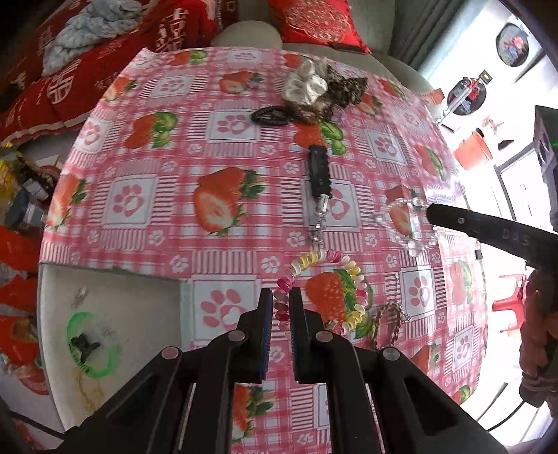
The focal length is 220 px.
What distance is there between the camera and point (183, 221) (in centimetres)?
22.2

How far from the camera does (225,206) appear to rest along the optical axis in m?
0.24

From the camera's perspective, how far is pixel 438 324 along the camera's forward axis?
243mm

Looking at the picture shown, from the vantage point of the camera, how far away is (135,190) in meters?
0.22

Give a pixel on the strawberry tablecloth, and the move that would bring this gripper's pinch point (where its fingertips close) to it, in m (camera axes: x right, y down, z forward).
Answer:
(167, 195), offset (-0.134, -0.086, 0.096)

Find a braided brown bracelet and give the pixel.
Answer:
[385,320]

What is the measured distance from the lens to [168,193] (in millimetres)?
228

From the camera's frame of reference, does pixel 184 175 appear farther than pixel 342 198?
No

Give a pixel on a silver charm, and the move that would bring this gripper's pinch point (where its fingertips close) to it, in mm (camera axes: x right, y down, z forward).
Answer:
[321, 208], offset (49, -71, 126)

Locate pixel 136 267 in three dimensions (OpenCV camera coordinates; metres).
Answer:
(-0.160, 0.032, 0.197)

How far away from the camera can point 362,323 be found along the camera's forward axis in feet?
0.74

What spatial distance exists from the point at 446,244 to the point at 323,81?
0.34m

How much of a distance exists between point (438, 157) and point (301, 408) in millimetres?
521

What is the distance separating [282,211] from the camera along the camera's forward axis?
247mm

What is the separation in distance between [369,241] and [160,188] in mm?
269

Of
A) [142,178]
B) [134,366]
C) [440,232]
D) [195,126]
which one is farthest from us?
[440,232]

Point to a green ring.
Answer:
(91,346)

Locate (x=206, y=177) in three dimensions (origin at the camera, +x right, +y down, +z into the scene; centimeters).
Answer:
(-9.1, -7.4, 24.2)

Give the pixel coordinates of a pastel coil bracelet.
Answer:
(349, 271)

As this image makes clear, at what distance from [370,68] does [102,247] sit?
0.95 metres

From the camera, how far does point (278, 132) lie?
283 mm

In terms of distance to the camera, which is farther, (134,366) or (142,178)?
(142,178)
